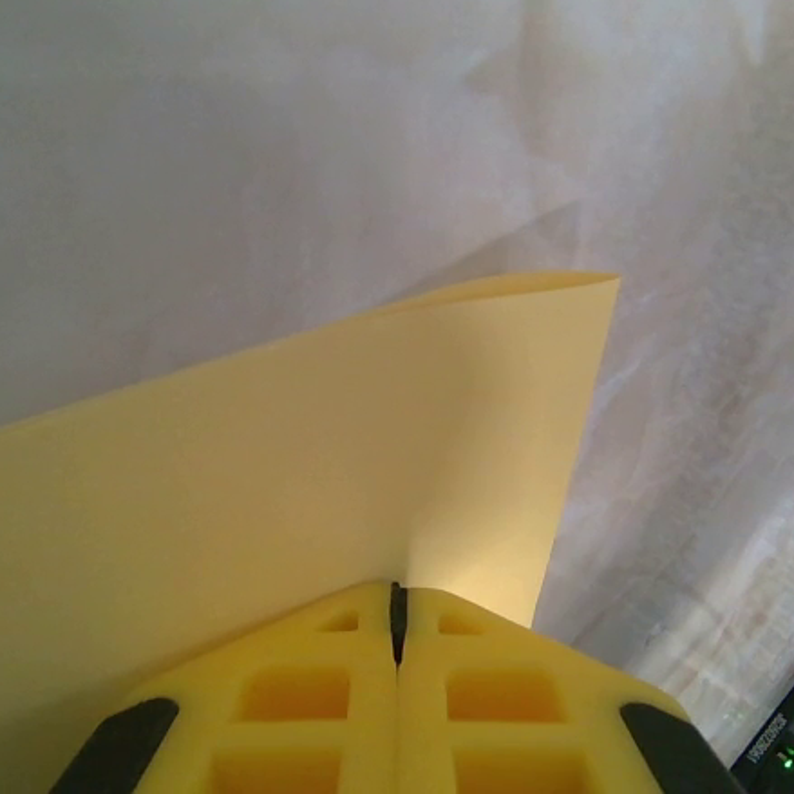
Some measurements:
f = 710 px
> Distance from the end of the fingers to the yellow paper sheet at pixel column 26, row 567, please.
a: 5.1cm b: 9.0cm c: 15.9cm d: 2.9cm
a
